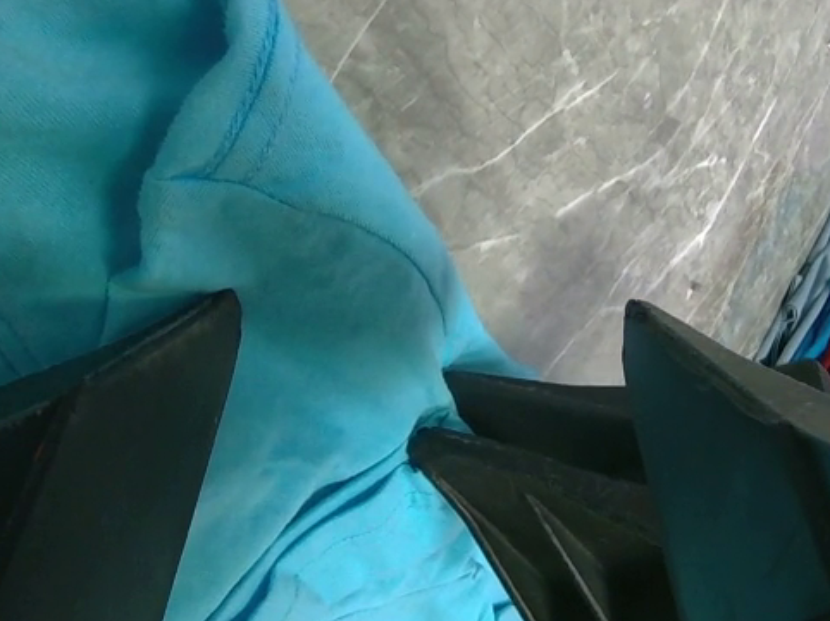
fingertip-to-cloth at (133,141) lateral offset: left 2.0 inches
